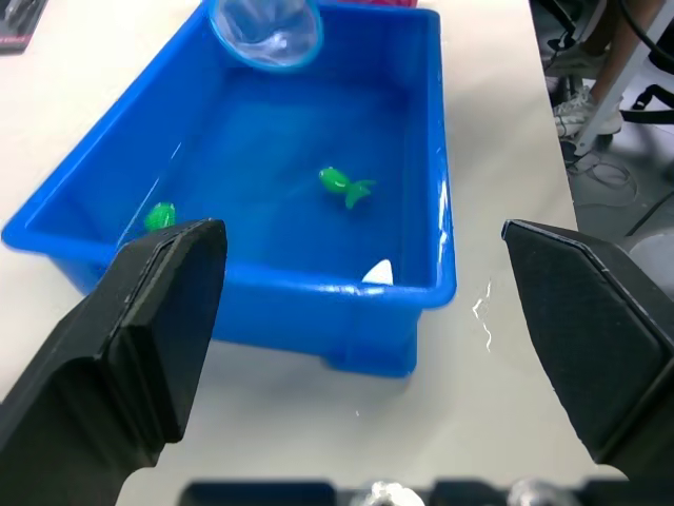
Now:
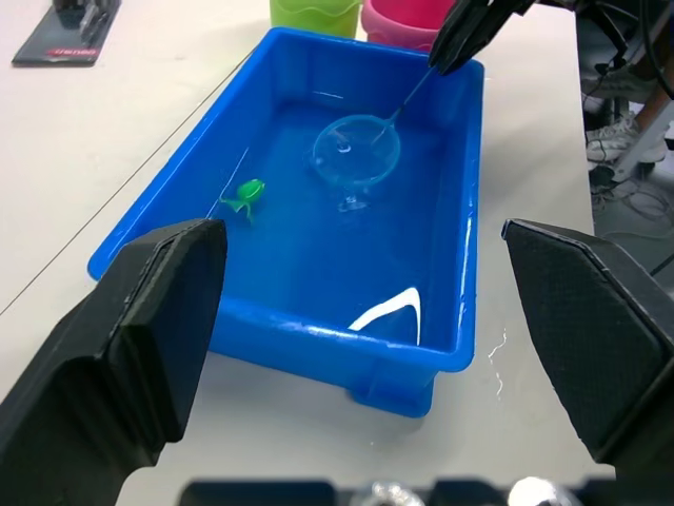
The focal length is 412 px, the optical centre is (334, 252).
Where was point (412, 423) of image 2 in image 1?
[397, 385]
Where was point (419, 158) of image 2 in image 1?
[381, 117]
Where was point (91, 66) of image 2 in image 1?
[20, 54]
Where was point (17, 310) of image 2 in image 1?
out of view
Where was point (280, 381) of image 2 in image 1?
[247, 355]
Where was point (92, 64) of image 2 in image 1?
[21, 52]
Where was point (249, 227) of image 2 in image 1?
[199, 195]
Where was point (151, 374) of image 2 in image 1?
on the gripper
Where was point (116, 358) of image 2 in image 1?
on the gripper
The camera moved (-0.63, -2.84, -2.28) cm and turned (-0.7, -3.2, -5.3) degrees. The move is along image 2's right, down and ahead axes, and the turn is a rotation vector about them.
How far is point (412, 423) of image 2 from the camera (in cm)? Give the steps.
Match in image 1: (397, 385)
Lens distortion: small
Without the rotation = (397, 385) rotated by (0.7, 3.2, 5.3) degrees = (408, 387)
Parallax in y = 387 - 423 = -36 px
Pixels from centre = 387 - 252 = 135 px
Depth = (focal length · move down - pixels from centre · move ahead) / parallax = (412 · (-2.84) - 135 · (-2.28)) / (-36) = (-1170.08 - (-307.8)) / (-36) = -862.28 / (-36) = 24.0 cm
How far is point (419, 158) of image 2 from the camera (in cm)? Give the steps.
Match in image 1: (381, 117)
Lens distortion: small
Without the rotation = (381, 117) rotated by (0.7, 3.2, 5.3) degrees = (417, 116)
Parallax in y = 116 - 158 = -42 px
Pixels from centre = 116 - 252 = -136 px
Depth = (focal length · move down - pixels from centre · move ahead) / parallax = (412 · (-2.84) - (-136) · (-2.28)) / (-42) = (-1170.08 - 310.08) / (-42) = -1480.16 / (-42) = 35.2 cm
